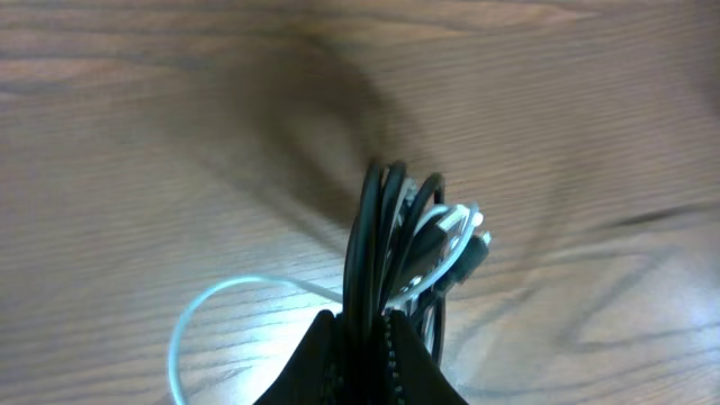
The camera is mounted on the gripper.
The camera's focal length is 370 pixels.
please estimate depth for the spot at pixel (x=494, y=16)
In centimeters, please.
I'd estimate 24.6 cm.
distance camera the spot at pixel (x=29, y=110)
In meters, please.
Close to 0.201 m.
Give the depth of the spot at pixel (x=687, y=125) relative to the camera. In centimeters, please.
Depth: 27.3 cm.
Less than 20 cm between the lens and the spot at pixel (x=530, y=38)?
no
